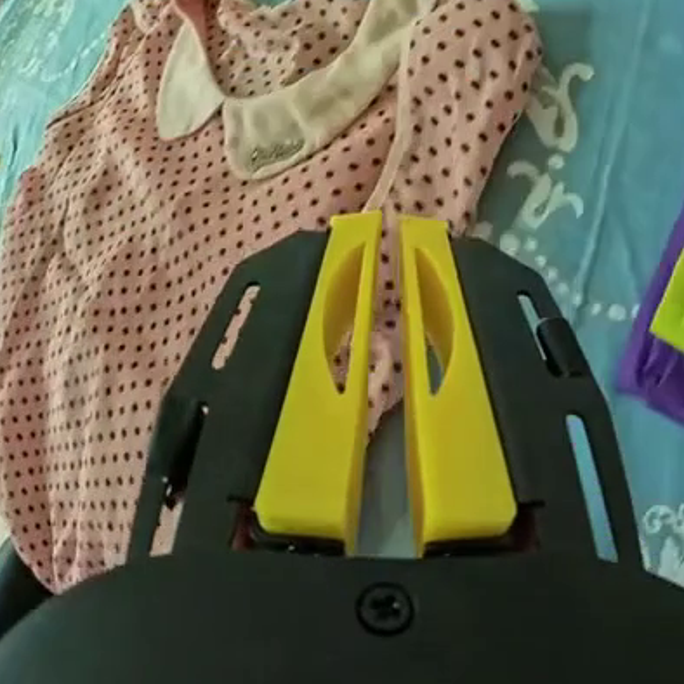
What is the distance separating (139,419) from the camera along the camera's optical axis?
37.6 cm

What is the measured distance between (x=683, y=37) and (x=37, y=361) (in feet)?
2.218

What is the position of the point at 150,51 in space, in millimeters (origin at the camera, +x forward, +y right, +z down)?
(419, -206, -286)

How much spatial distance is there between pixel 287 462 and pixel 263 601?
0.90 inches

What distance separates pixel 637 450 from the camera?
229 millimetres

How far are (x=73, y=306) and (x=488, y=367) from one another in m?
0.445

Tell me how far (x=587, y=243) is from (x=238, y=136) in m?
0.269

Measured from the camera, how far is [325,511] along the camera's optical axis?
0.067 m

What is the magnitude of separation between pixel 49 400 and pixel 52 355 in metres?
0.044

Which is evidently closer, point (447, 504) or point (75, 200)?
point (447, 504)

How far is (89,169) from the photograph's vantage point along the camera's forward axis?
1.442 feet

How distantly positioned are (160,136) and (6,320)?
0.906ft

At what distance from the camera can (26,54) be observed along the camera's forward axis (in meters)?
0.762

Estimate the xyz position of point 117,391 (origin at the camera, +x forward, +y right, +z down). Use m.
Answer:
(0.389, -0.187, 0.046)

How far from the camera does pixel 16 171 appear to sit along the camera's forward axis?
2.302 feet

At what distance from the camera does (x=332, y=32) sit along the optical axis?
1.092 feet

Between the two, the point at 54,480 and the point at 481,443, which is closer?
the point at 481,443

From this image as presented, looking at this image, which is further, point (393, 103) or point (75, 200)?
point (75, 200)

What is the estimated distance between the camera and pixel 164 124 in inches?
15.59

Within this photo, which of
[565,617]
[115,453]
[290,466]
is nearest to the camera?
[565,617]

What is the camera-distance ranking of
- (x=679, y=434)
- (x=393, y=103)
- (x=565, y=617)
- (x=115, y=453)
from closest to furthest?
(x=565, y=617)
(x=679, y=434)
(x=393, y=103)
(x=115, y=453)

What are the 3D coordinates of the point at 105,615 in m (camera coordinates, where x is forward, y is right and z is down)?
(0.051, -0.028, 0.034)

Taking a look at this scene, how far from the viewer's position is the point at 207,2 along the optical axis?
39.4cm
